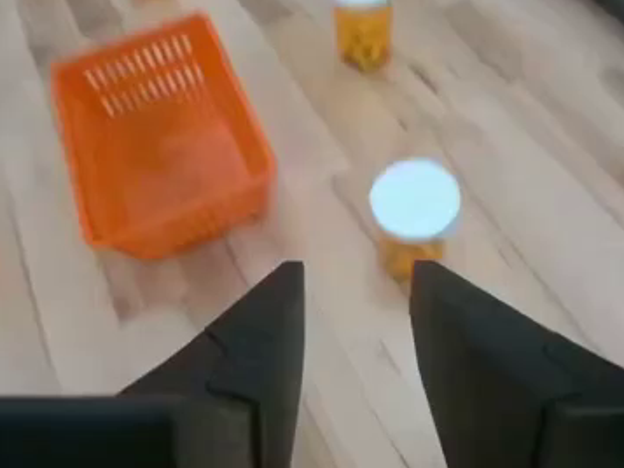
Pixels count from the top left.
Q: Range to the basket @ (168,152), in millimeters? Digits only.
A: 401
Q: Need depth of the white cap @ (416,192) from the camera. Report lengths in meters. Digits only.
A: 0.285
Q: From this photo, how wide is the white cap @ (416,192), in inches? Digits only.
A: 1.8
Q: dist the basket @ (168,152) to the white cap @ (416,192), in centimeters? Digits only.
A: 19.3
